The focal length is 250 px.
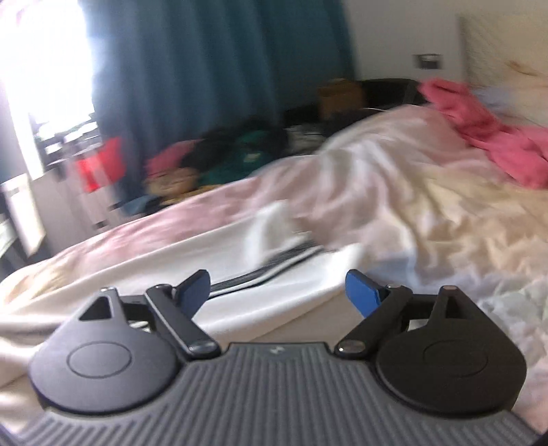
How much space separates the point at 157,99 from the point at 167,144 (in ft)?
0.921

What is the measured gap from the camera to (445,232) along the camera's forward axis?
295 mm

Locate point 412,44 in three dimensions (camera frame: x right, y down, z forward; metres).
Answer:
(0.720, -0.912, 0.993)

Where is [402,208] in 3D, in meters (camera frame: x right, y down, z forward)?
(0.189, -0.011, 0.355)

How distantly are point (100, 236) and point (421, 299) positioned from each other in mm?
597

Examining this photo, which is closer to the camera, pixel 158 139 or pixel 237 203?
pixel 237 203

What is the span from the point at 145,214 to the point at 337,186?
0.983m

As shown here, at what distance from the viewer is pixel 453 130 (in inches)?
19.00

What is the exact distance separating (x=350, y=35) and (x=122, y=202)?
1.724 meters

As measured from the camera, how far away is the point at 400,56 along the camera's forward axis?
1109 mm

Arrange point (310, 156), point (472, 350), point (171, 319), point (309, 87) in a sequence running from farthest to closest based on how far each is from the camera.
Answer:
point (309, 87), point (310, 156), point (171, 319), point (472, 350)

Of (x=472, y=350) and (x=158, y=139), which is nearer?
(x=472, y=350)

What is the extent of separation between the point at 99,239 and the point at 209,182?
60.5 cm

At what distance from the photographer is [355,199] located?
39.7 centimetres

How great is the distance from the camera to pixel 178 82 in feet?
3.985

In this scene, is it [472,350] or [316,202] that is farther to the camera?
[316,202]

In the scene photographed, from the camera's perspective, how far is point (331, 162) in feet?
1.606

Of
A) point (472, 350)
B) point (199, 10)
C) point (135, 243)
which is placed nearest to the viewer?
point (472, 350)

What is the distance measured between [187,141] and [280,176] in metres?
0.989

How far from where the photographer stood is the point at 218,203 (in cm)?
44.2

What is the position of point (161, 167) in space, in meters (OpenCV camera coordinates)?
(-0.592, -0.244, 1.185)

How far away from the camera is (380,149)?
1.563ft

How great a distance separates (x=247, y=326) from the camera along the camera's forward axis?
20.5 cm
